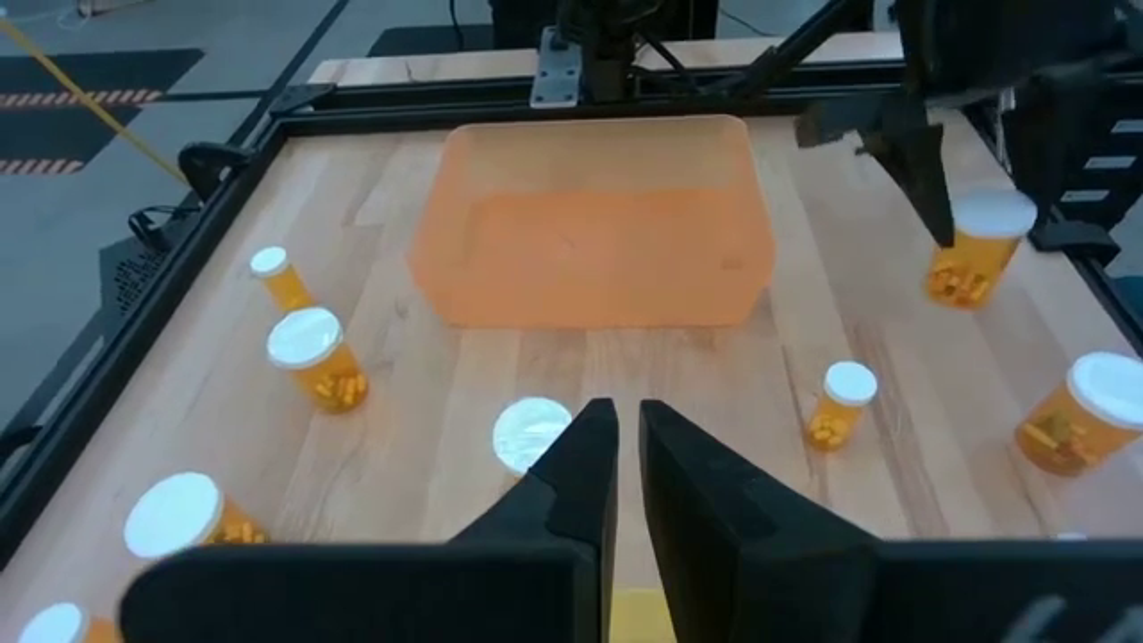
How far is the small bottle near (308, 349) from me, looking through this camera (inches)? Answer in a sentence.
Along the camera's viewing axis, the small bottle near (308, 349) is 14 in out.
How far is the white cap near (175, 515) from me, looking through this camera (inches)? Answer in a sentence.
Along the camera's viewing axis, the white cap near (175, 515) is 11 in out.
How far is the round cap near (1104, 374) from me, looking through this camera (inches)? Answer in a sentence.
Along the camera's viewing axis, the round cap near (1104, 374) is 12 in out.
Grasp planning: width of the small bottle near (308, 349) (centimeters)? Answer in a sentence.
In reality, the small bottle near (308, 349) is 4 cm wide.
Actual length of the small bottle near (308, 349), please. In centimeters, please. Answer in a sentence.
Measured end to end, the small bottle near (308, 349) is approximately 7 cm.
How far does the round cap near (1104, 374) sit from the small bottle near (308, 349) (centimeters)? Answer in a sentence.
The distance separating the small bottle near (308, 349) and the round cap near (1104, 374) is roughly 45 cm.
